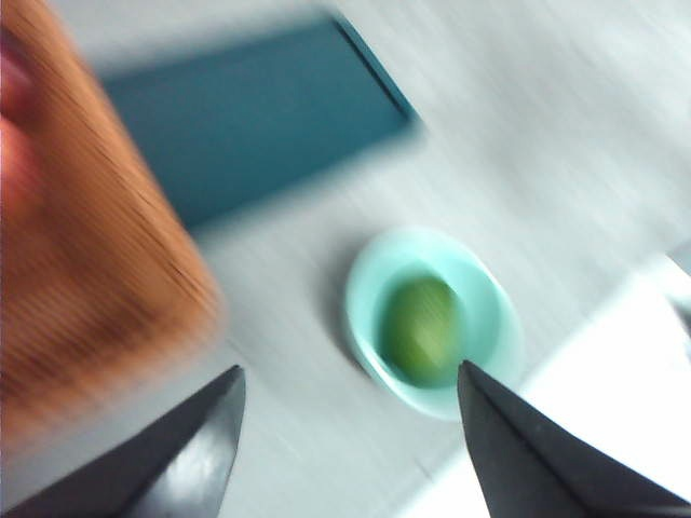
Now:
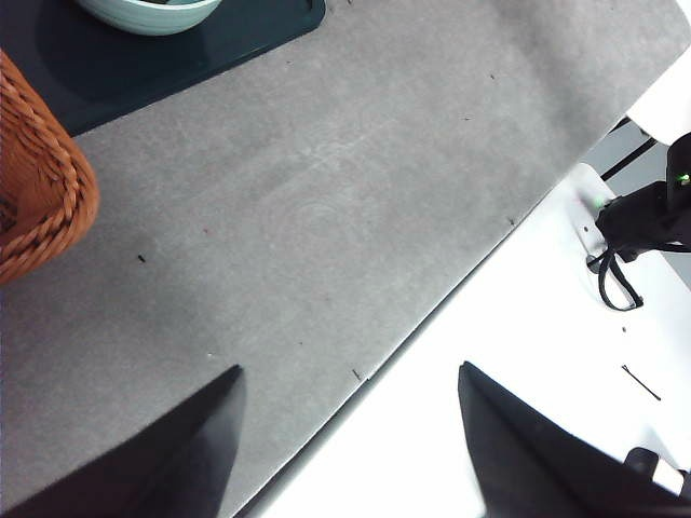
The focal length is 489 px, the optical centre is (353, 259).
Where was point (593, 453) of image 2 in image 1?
on the gripper
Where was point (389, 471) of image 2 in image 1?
out of view
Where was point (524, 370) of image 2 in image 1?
hidden
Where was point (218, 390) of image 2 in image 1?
on the gripper
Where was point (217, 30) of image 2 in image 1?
[313, 139]
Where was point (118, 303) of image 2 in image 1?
hidden
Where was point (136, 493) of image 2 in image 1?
on the gripper
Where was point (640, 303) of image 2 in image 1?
out of view
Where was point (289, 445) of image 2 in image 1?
out of view
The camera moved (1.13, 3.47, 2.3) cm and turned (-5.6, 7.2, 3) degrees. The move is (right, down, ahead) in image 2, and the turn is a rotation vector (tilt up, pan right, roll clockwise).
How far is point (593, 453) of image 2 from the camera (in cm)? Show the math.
In image 1: it moves with the camera, so can't triangulate
Estimated depth ≈ 8.0 cm
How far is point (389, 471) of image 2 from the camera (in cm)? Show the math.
In image 1: out of view, so can't triangulate
Estimated depth ≈ 33.0 cm
